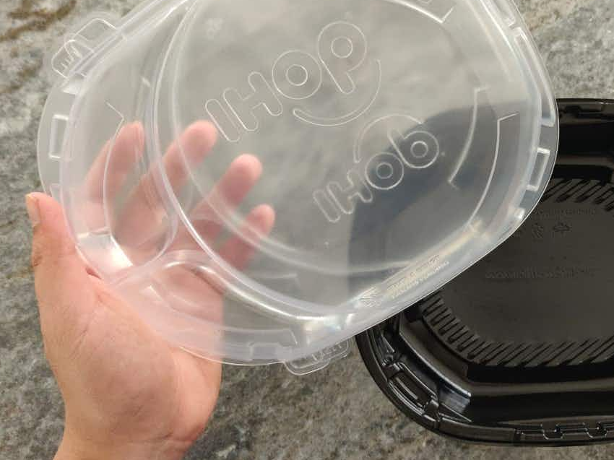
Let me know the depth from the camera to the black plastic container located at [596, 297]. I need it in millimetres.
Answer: 492
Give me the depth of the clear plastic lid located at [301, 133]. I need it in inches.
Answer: 16.8
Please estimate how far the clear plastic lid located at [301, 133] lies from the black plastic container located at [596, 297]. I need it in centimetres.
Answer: 18.7
